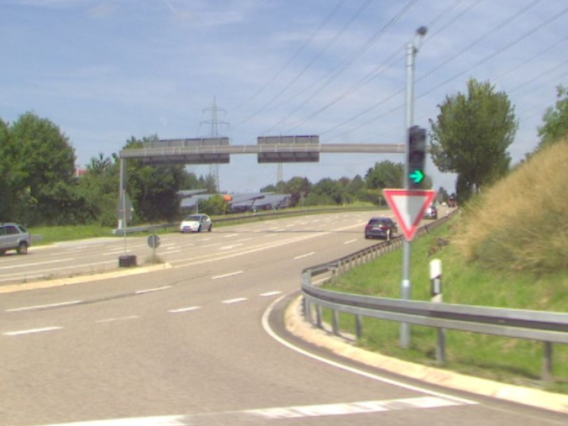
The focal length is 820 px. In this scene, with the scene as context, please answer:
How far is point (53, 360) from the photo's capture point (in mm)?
11288

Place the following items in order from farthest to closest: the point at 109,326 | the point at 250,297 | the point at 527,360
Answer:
1. the point at 250,297
2. the point at 109,326
3. the point at 527,360

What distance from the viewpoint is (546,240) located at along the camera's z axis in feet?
57.2

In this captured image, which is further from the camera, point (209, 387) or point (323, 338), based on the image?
point (323, 338)

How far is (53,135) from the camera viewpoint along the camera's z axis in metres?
67.5

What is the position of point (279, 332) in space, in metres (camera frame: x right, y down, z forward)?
(-0.10, 2.31, 16.54)

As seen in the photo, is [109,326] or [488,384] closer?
[488,384]

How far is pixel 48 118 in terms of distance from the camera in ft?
228

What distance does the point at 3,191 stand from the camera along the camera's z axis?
61760mm

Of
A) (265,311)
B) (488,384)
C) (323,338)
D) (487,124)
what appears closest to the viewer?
(488,384)

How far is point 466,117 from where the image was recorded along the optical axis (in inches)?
1450

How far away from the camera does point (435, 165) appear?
4926 cm

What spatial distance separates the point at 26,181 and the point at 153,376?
5805 cm

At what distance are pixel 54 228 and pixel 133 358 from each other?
55109mm

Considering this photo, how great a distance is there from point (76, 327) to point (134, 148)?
60689mm

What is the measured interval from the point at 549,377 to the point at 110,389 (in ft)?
15.7

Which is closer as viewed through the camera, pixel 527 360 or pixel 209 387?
pixel 209 387

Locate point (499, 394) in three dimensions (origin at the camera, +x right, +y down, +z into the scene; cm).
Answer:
(237, 192, 903)

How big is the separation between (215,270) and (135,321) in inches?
669

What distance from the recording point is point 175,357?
1193 centimetres

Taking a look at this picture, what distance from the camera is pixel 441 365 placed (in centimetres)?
1043

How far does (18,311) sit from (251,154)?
1806 inches

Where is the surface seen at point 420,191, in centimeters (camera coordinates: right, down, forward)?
(203, -29, 1229)
